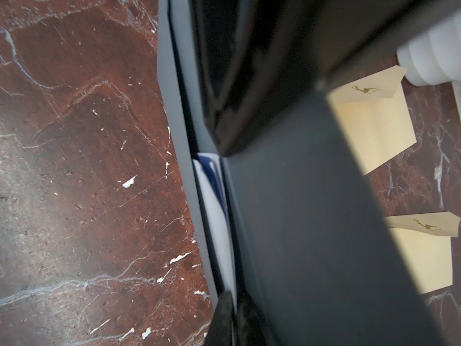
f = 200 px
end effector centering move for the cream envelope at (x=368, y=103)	right: 17.8 cm, up: 5.6 cm
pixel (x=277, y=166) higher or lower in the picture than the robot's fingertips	higher
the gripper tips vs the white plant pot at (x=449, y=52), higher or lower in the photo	lower
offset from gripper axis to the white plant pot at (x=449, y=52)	right: 25.8 cm, up: 11.0 cm
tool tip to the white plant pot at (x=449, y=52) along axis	22.5 cm
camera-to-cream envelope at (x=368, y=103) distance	27.2 cm
